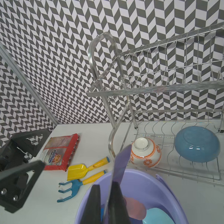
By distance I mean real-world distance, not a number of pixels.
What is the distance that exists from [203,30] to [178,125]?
336 millimetres

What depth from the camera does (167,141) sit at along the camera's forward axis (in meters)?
0.53

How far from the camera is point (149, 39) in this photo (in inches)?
17.41

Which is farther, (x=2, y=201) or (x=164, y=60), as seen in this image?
(x=164, y=60)

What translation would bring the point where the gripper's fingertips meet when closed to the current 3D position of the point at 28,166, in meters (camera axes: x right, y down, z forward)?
(-0.122, 0.028, 0.089)

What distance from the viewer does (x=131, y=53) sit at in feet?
1.48

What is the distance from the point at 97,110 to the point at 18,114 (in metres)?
0.49

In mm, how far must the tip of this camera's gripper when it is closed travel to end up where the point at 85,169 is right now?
476

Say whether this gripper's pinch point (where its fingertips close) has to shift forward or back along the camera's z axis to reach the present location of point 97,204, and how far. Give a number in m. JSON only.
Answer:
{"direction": "back", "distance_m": 0.024}

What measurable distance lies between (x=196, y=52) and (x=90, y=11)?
1.194 ft

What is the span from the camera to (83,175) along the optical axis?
1.668 feet

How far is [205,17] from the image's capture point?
0.38m

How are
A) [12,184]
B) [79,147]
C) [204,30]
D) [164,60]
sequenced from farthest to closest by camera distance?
[79,147] > [164,60] > [204,30] > [12,184]

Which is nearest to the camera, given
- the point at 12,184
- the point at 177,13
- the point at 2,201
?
the point at 2,201

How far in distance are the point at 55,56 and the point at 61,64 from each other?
0.142 ft

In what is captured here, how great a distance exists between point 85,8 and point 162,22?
250 millimetres

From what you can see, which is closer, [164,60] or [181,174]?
[181,174]

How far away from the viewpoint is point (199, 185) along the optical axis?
39.1 cm

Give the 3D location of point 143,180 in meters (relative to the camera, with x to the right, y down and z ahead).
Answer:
(0.066, 0.139, 0.276)

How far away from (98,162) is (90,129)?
0.804 feet

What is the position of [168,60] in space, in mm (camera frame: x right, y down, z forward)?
(194, -168, 478)

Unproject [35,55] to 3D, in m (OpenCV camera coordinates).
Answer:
(-0.387, -0.268, 0.599)

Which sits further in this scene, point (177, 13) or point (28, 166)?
point (177, 13)

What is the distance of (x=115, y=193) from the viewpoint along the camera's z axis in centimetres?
7.4

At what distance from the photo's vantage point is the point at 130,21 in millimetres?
421

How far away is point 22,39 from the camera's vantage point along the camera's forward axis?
562mm

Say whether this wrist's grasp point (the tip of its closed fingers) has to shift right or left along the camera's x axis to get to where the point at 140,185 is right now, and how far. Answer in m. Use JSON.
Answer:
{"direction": "right", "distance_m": 0.074}
